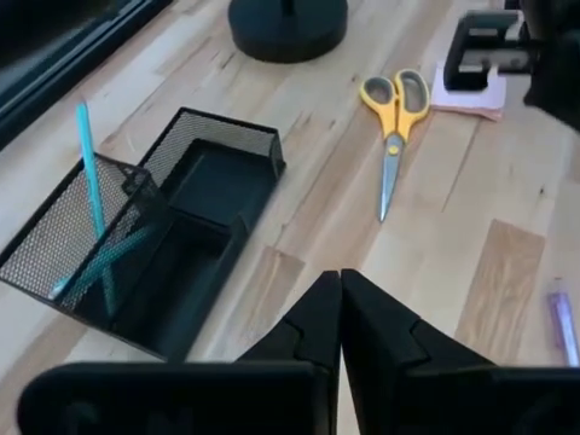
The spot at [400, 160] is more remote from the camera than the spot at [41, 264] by 5.0 inches.
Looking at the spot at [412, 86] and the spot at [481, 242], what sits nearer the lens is the spot at [481, 242].
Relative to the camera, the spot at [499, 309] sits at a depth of 12.0 inches.
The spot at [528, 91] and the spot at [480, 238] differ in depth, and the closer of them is the spot at [528, 91].
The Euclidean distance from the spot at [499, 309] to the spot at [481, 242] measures 2.4 inches.
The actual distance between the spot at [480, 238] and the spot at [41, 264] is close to 13.4 inches.
